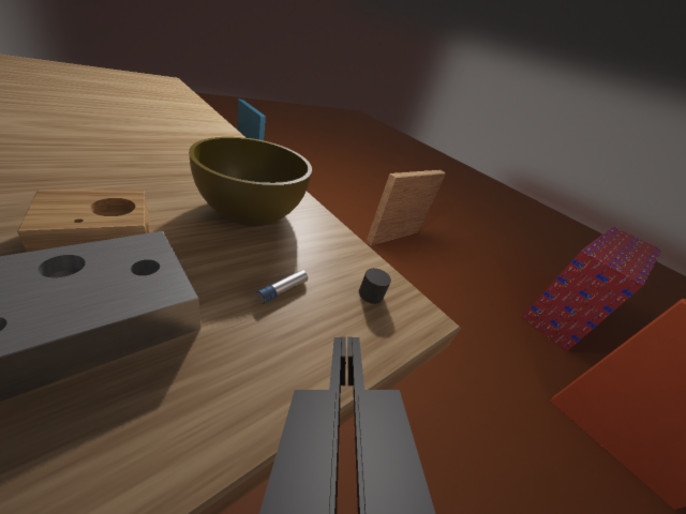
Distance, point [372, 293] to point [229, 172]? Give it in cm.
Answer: about 20.8 cm
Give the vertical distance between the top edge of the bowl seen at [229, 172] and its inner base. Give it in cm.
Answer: about 5.7 cm
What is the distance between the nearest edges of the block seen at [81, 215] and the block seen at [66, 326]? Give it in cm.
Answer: about 1.0 cm
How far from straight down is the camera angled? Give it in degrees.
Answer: about 54°
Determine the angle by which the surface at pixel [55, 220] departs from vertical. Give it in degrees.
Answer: about 90°
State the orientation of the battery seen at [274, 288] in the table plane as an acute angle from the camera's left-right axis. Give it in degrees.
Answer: about 48°
